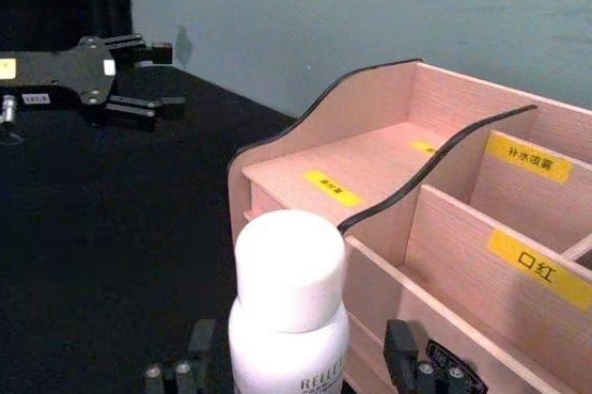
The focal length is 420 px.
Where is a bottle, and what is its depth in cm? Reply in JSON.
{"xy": [287, 316], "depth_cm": 12.8}
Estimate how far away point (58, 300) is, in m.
0.30
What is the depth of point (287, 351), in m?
0.13
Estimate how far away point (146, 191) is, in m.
0.43
